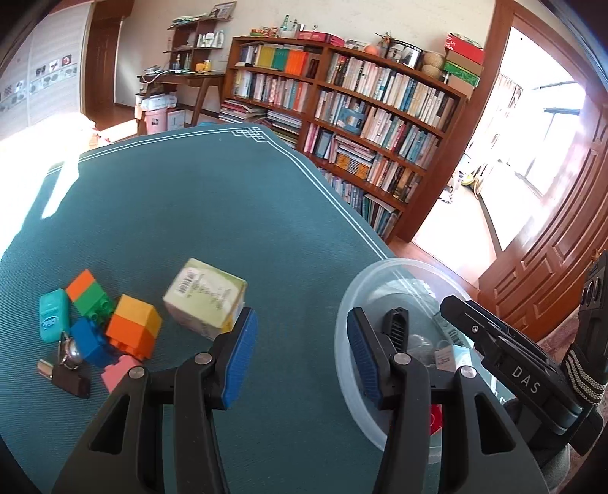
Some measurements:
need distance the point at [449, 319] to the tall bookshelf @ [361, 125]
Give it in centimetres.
130.0
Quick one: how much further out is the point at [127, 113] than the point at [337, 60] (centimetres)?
141.0
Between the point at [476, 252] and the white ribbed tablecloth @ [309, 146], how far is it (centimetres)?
Can't see any white ribbed tablecloth.
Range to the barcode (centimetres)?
15.7
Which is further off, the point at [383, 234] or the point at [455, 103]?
point at [383, 234]
